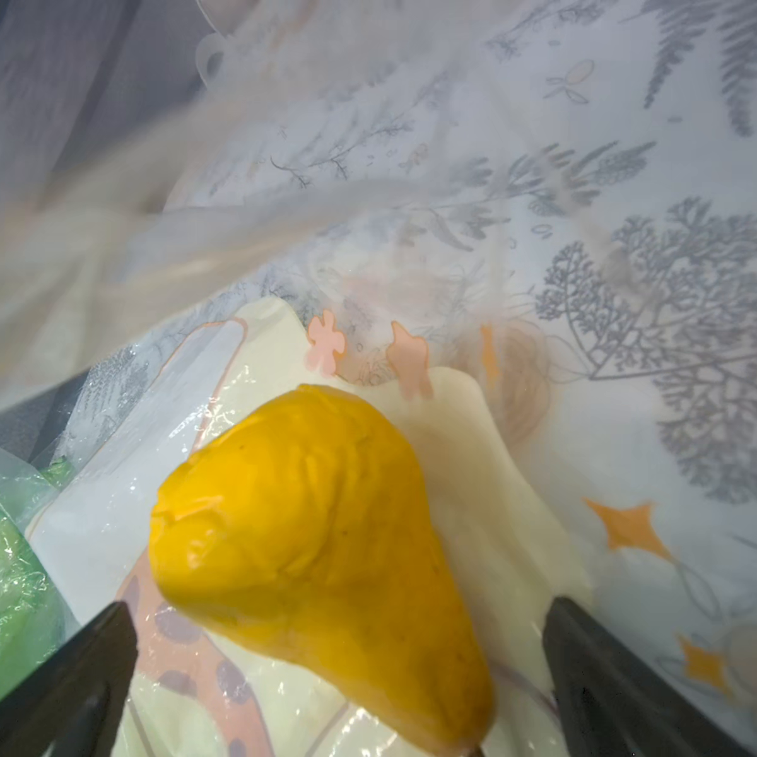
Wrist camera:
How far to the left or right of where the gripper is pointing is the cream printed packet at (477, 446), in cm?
Right: 4.1 cm

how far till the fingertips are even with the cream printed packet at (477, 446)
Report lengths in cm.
4.0 cm

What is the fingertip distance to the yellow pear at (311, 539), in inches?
1.0 in

